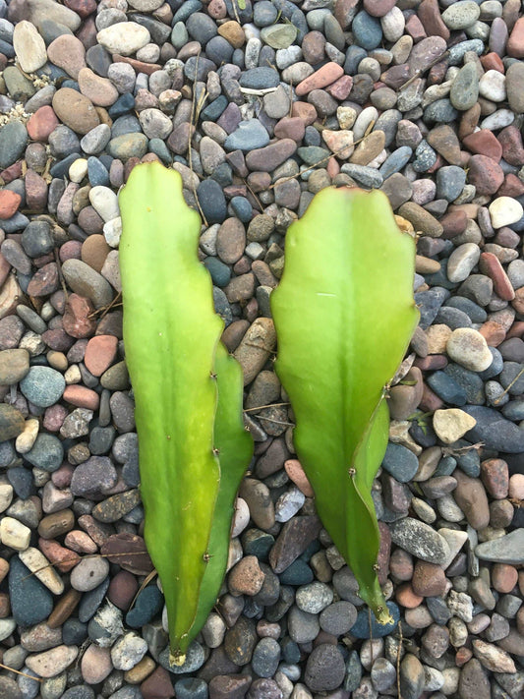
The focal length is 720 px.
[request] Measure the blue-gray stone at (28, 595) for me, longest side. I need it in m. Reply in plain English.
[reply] The estimated length of the blue-gray stone at (28, 595) is 0.040 m.
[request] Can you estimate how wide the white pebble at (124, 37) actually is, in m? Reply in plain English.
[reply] The width across the white pebble at (124, 37) works out to 0.022 m.
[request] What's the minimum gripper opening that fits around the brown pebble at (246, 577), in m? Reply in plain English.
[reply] The brown pebble at (246, 577) measures 0.020 m across.
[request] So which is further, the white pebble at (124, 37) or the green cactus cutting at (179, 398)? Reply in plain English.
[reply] Of the white pebble at (124, 37) and the green cactus cutting at (179, 398), the one sitting further away is the white pebble.
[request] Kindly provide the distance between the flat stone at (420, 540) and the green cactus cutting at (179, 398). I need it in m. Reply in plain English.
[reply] The estimated distance from the green cactus cutting at (179, 398) to the flat stone at (420, 540) is 0.168 m.
